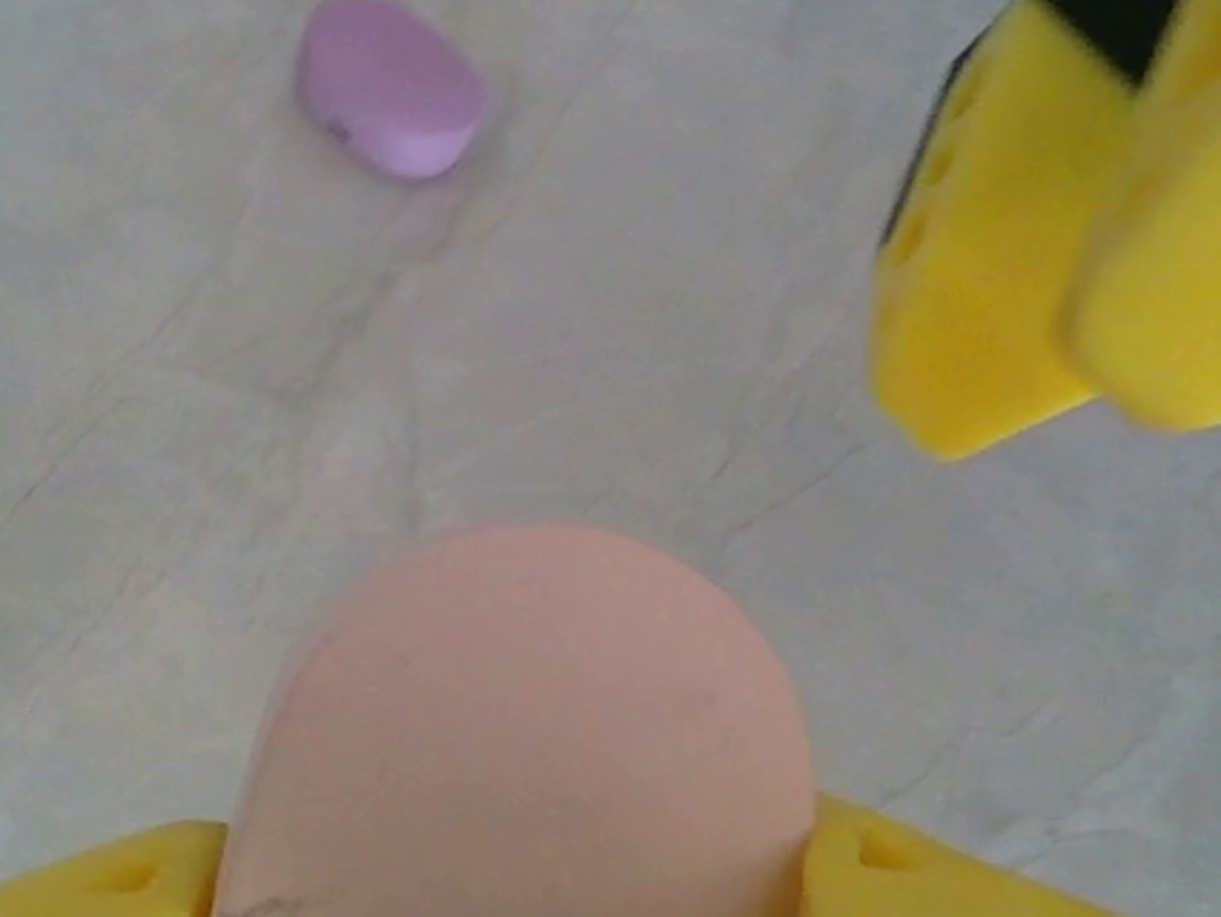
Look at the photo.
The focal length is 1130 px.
Q: To pick up the purple oval plastic case, how wide is it across, in mm? Digits only.
A: 58
Q: Compute the depth of the purple oval plastic case in camera coordinates. Report lengths in mm. Digits only.
A: 326
